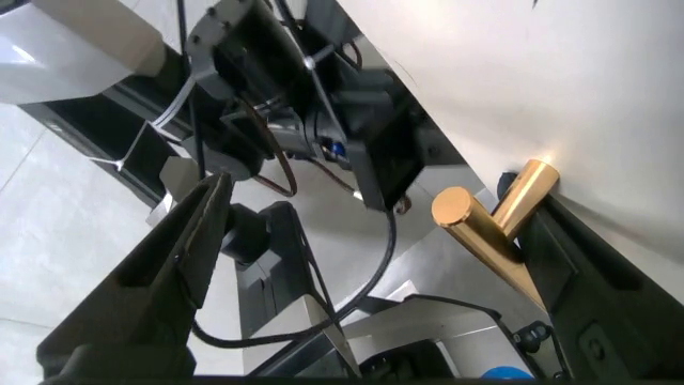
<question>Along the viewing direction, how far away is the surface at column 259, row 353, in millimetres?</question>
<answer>It's roughly 435 mm from the lens.</answer>
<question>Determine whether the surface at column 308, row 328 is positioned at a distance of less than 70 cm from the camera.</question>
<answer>yes</answer>
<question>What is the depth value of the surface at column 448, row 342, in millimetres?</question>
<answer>The camera is 542 mm from the surface at column 448, row 342.</answer>
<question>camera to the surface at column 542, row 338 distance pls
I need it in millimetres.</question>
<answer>Maybe 507 mm.</answer>
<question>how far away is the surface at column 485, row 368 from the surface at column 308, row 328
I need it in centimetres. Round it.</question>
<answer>Somewhere around 27 cm.</answer>
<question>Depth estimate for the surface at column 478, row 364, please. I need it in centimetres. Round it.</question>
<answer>It's 50 cm away.</answer>
